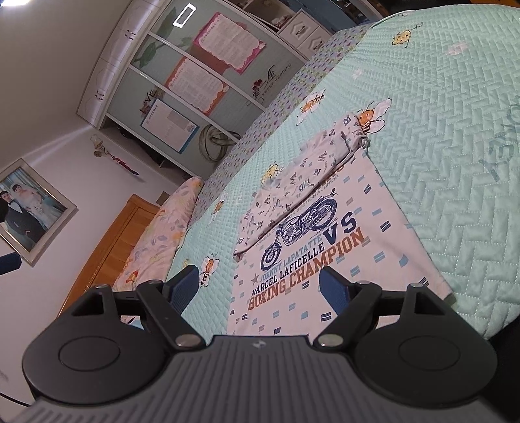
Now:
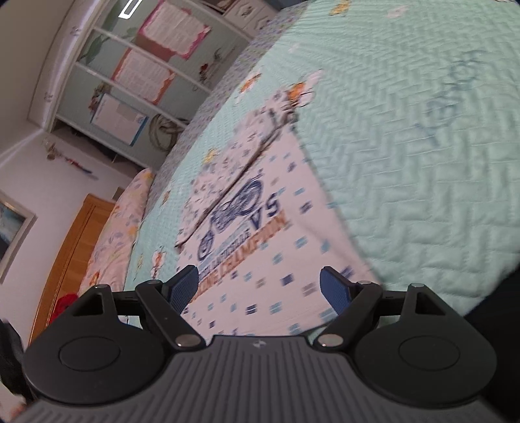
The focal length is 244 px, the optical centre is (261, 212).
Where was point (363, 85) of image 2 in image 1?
[432, 119]
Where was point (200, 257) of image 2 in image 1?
[264, 267]
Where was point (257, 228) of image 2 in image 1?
[332, 242]
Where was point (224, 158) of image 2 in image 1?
[291, 174]
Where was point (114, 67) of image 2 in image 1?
[168, 74]
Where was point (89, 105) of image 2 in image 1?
[140, 109]
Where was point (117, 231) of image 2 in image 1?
[160, 234]
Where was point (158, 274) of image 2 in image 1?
[208, 280]
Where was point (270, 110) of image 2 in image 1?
[342, 133]
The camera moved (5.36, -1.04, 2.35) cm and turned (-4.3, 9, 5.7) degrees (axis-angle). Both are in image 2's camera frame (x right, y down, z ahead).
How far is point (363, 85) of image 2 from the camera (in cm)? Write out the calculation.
Same point in image 1: (432, 119)
Lens distortion: too large to triangulate
Estimated depth ≈ 26.3 cm
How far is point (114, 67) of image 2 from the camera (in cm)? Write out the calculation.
Same point in image 1: (168, 74)
Lens distortion: too large to triangulate
Estimated depth ≈ 188.4 cm
